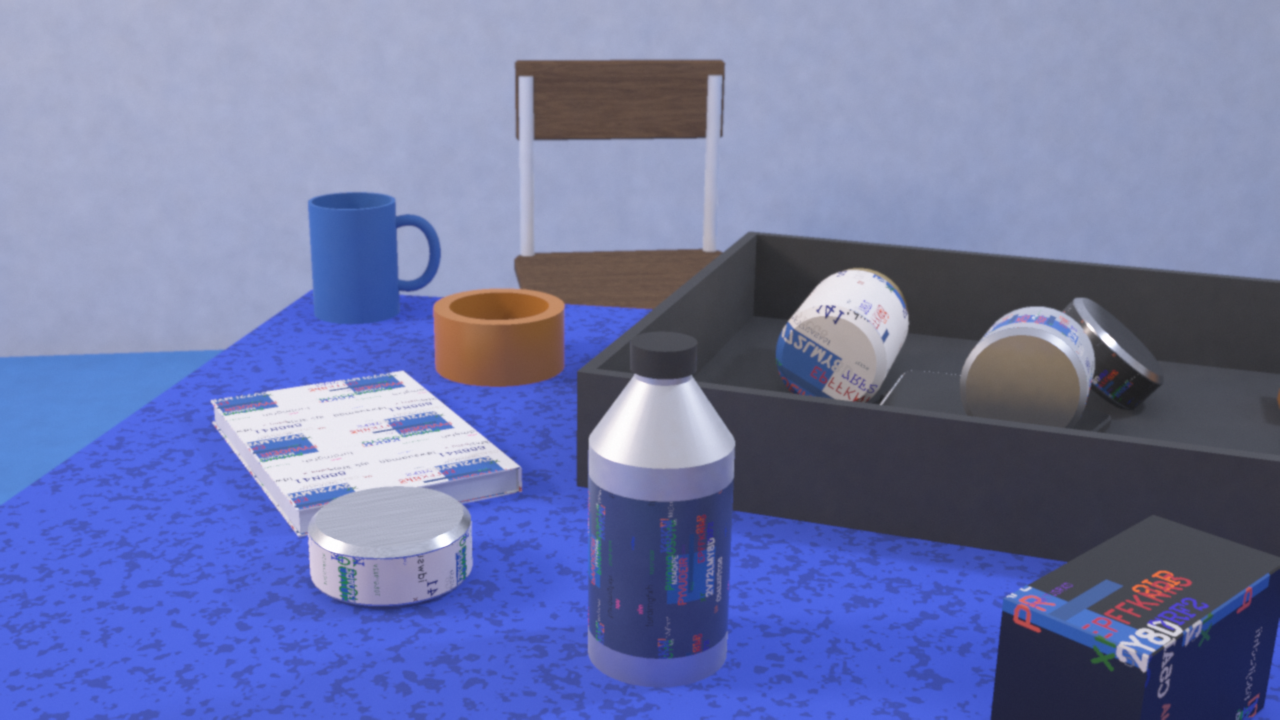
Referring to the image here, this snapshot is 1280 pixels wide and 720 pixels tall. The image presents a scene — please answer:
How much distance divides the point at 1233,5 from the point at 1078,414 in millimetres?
3510

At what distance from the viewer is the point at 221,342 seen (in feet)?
12.317

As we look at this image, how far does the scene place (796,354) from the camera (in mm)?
991

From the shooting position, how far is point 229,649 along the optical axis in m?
0.685

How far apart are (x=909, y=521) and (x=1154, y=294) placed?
41.3 cm

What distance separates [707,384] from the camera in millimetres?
835

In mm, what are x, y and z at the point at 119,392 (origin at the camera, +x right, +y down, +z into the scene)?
(-1257, 78, 3433)

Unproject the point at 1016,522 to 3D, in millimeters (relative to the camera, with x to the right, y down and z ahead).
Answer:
(210, 90, 791)

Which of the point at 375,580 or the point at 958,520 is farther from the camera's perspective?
the point at 958,520

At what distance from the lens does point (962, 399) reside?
860 millimetres

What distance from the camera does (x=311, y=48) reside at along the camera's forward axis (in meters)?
3.557

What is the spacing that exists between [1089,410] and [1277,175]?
11.485ft

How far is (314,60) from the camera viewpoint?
356.8 cm

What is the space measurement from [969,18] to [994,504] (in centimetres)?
324.2

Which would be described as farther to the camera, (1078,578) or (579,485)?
(579,485)

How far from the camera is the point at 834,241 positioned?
118.3 centimetres

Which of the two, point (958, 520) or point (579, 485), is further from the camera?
point (579, 485)
